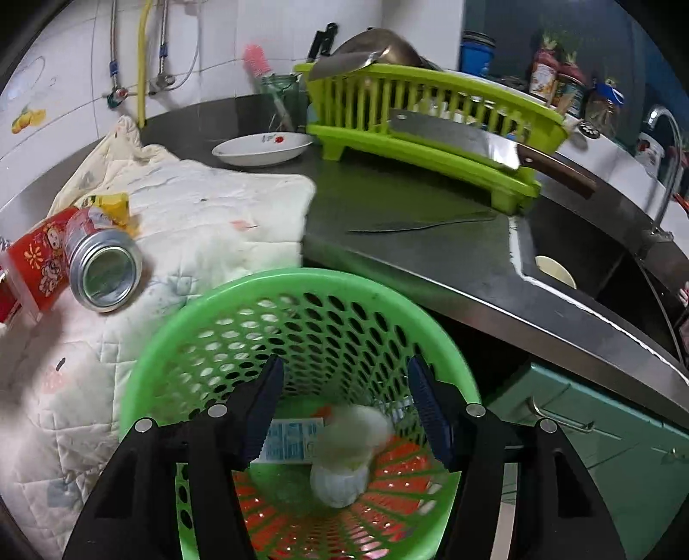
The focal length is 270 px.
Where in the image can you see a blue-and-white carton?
(293, 439)

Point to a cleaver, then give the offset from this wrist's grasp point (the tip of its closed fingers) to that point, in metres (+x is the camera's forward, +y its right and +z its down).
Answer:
(457,138), offset (0.156, 0.149, -0.241)

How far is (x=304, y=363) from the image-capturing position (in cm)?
32.3

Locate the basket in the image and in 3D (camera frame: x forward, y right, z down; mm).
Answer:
(302, 279), at (243, -39, -12)

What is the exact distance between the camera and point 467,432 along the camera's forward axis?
6.6 cm

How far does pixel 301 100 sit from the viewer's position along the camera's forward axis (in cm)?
52.6

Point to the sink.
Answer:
(581, 275)

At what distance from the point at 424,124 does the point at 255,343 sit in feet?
1.14

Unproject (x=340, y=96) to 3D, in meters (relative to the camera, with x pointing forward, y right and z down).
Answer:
(0.325, -0.005, -0.301)

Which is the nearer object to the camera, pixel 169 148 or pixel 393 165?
pixel 393 165

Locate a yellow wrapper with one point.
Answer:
(111, 207)

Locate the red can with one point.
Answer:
(103, 267)

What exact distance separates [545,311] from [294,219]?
254mm

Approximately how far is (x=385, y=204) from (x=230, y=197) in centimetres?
18.4

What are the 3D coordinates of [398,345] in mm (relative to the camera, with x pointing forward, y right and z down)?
(236, 50, 48)

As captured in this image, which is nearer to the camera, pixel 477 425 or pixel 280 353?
pixel 477 425

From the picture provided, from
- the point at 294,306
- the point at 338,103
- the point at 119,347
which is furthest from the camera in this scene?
the point at 338,103

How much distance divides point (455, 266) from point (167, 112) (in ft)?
2.49

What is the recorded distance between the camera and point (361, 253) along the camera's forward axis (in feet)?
0.77

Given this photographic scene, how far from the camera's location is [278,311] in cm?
26.2

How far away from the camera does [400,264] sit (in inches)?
8.92

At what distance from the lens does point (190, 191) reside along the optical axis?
11.65 inches

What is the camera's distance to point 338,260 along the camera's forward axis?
0.25 meters
